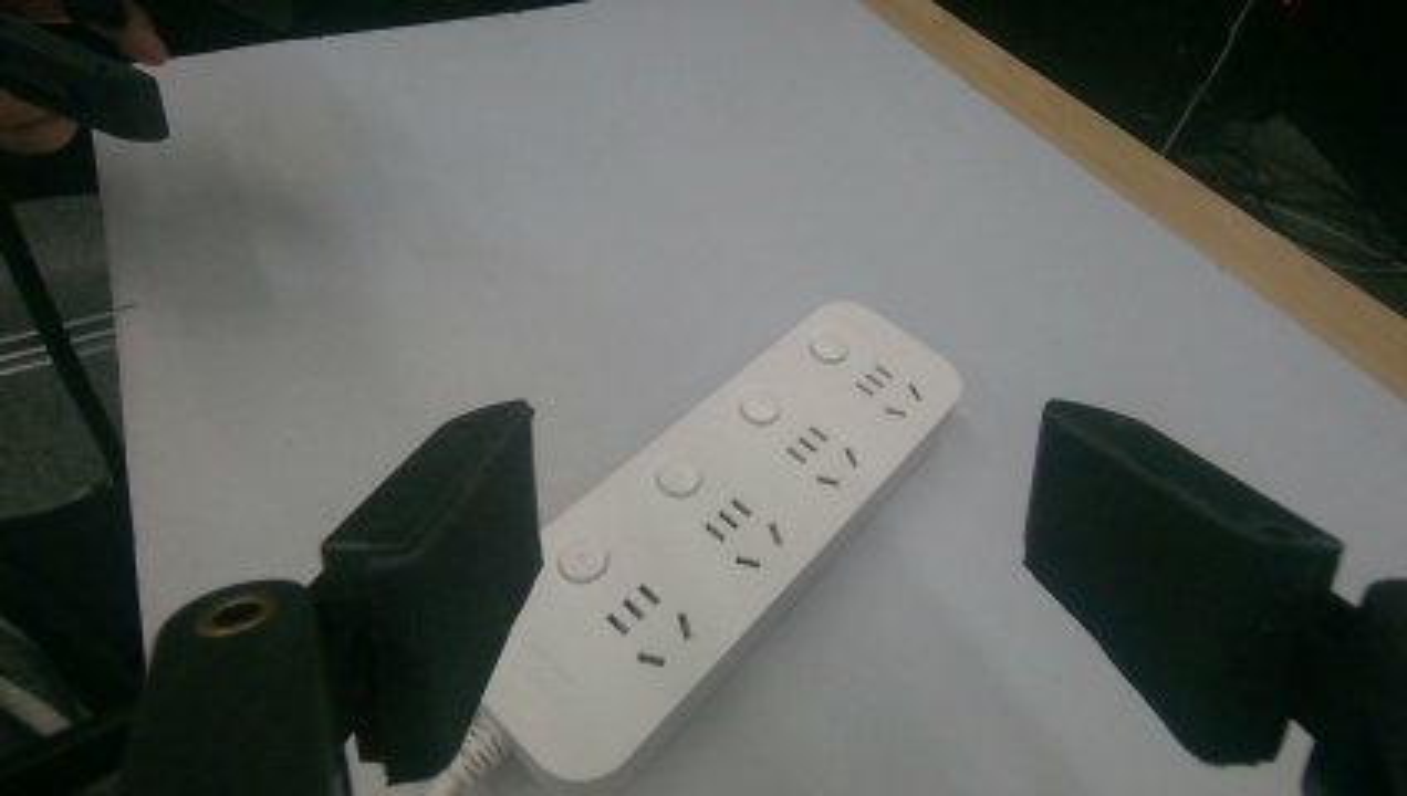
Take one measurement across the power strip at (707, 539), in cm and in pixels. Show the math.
Real size ≈ 7.0 cm
Edge pixels: (625, 464), (784, 609)
Size in the image = √((784 - 625)² + (609 - 464)²) = 215 px
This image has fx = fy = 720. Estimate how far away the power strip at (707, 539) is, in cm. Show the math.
Depth = focal length · real size / size in the image = 720 · 7.0 / 215 = 23.4 cm
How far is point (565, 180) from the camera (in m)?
0.39
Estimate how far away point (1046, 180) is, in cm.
42.7
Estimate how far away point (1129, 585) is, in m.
0.08
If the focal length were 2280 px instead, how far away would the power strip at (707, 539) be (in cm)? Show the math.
Depth = focal length · real size / size in the image = 2280 · 7.0 / 215 = 74.2 cm
